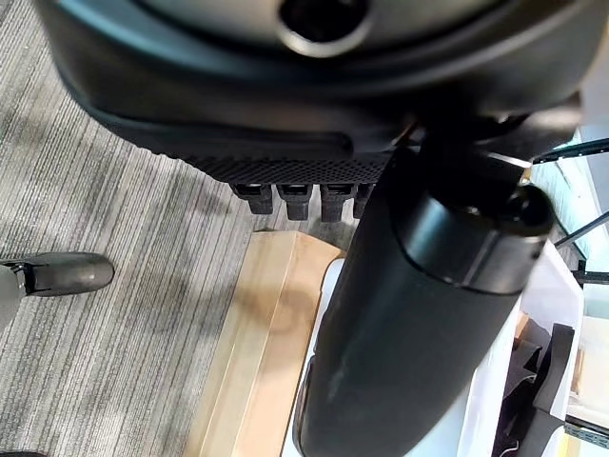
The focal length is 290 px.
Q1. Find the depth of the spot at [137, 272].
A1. ~51.2 cm

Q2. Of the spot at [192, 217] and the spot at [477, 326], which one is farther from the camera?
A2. the spot at [192, 217]

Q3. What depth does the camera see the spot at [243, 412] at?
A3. ~46.6 cm

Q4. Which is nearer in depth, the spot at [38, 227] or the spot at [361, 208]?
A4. the spot at [361, 208]

